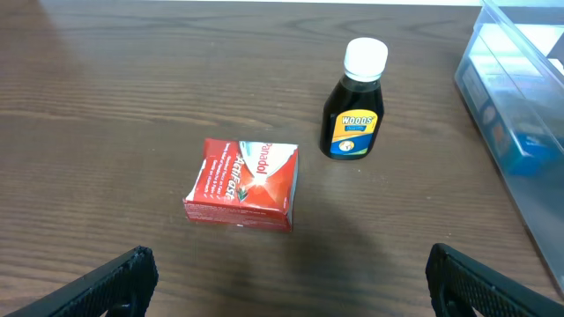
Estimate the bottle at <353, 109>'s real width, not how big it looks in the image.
roughly 4.6cm
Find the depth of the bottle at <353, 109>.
The depth is 23.4cm.
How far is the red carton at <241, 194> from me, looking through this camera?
Estimated at 21.9cm.
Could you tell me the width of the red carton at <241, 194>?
Around 7.7cm across.
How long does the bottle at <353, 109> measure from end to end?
I make the bottle at <353, 109> about 11.1cm.
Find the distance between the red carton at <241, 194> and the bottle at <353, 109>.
Best guess: 11.3cm.
